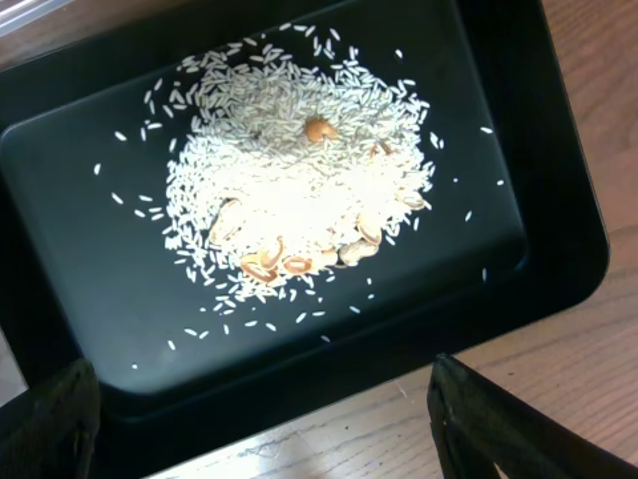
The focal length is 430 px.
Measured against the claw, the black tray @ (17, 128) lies left.
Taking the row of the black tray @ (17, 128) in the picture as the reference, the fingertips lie below it.
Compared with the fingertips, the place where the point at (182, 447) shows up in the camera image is lower.
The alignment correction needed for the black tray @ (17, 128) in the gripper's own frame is 4.7 in left and 1.3 in up.
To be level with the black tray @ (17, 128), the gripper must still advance 5.6 in.
